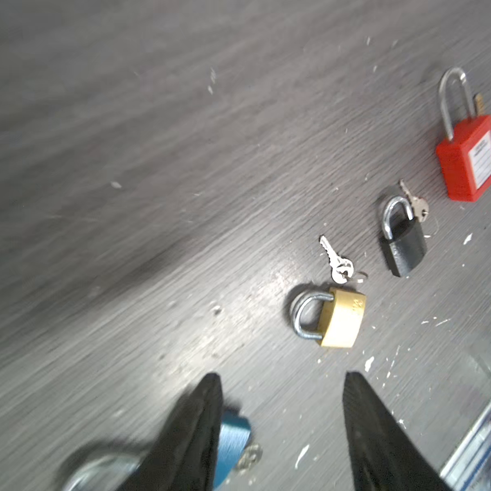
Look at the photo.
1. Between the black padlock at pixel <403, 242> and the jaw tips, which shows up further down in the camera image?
the jaw tips
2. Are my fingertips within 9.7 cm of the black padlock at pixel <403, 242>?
no
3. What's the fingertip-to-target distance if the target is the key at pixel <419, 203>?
16.5 cm
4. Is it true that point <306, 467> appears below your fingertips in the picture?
yes
